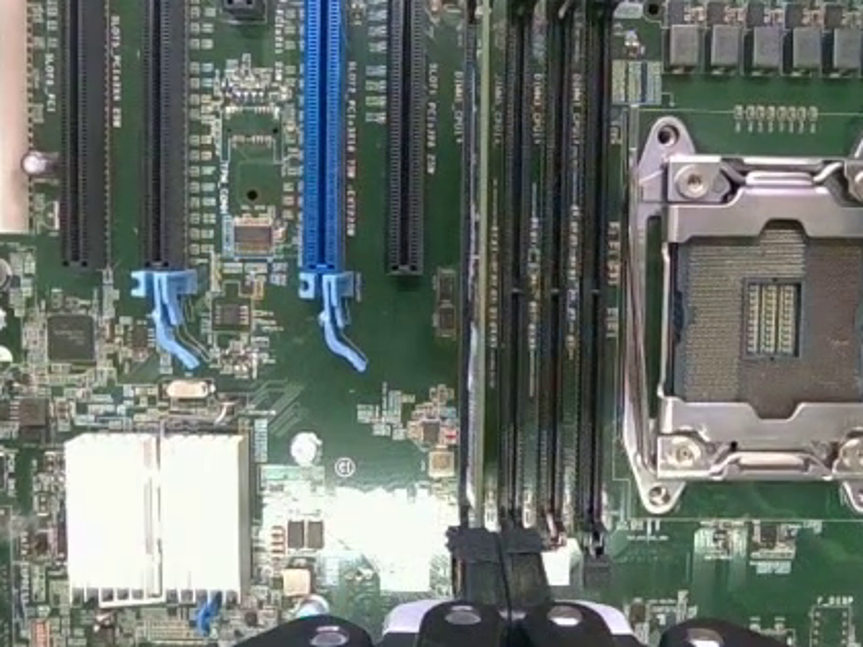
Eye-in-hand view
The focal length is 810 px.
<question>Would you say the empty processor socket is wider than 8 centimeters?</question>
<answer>No</answer>
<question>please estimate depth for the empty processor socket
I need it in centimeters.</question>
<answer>20.9 centimeters</answer>
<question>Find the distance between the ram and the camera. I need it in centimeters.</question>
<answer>20.8 centimeters</answer>
